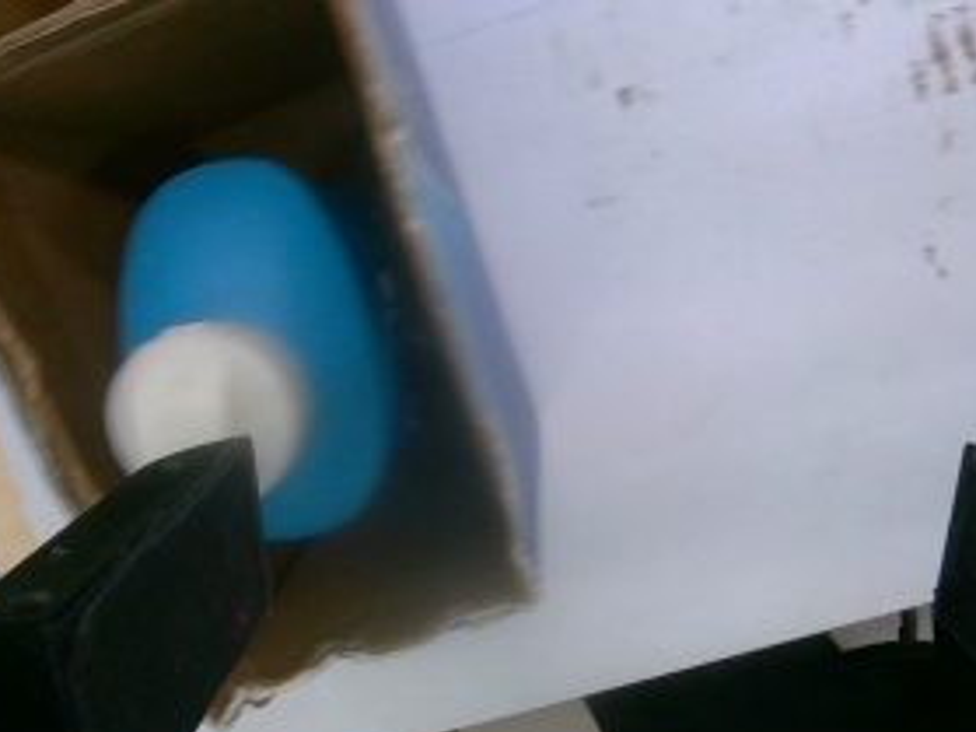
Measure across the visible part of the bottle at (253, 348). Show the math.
Real span ≈ 5.7 cm
Edges: (121, 333), (385, 364)
Span in the image = √((385 − 121)² + (364 − 333)²) = 266 px
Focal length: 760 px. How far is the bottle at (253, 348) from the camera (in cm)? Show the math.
Depth = focal length × real span / span in the image = 760 × 5.7 / 266 = 16.3 cm
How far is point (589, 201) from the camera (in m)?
0.318
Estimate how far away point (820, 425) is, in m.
0.352
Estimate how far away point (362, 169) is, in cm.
29.9
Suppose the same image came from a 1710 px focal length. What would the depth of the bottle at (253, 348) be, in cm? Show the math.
Depth = focal length × real span / span in the image = 1710 × 5.7 / 266 = 36.6 cm
